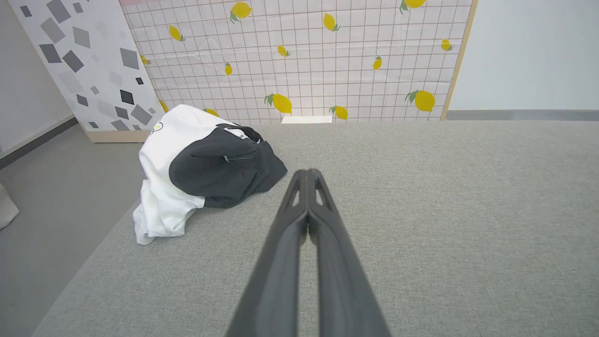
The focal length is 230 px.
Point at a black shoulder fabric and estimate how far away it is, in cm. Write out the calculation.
Position in the image: (227, 167)
Opposite edges: (205, 137), (243, 199)
Size in the image = sqrt((243 - 205)^2 + (199 - 137)^2) = 73 px
Physical size ≈ 9.4 cm
Depth = focal length * physical size / size in the image = 230 * 9.4 / 73 = 29.6 cm
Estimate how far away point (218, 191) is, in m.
0.28
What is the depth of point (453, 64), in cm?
81.9
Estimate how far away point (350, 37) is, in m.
0.81
